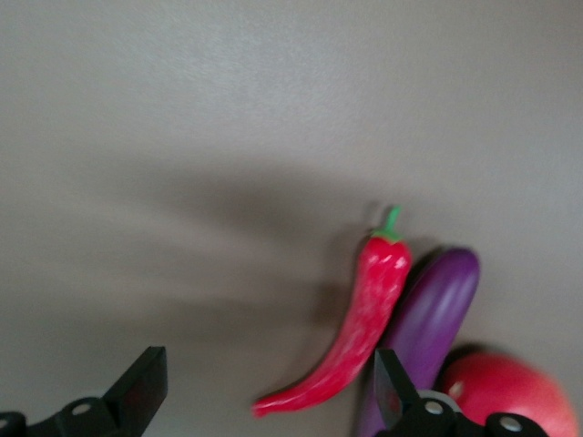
the depth at the chili at (364, 320) in cm?
22.6
Determine whether point (168, 309) is located at a distance greater than 40 cm from the camera. (yes/no)
No
I'd like to know the distance between point (1, 140) and the chili at (364, 320). Measure in cm.
24.0
